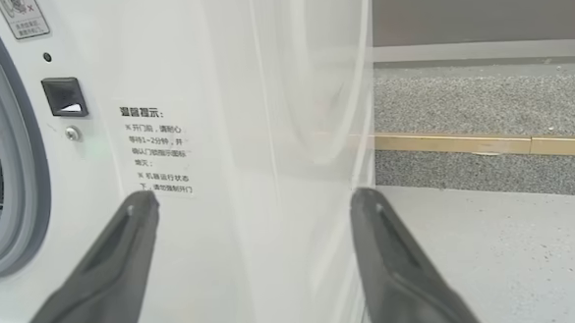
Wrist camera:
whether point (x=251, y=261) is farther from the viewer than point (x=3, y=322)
No
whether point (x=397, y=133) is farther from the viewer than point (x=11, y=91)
Yes
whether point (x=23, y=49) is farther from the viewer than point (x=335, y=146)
No
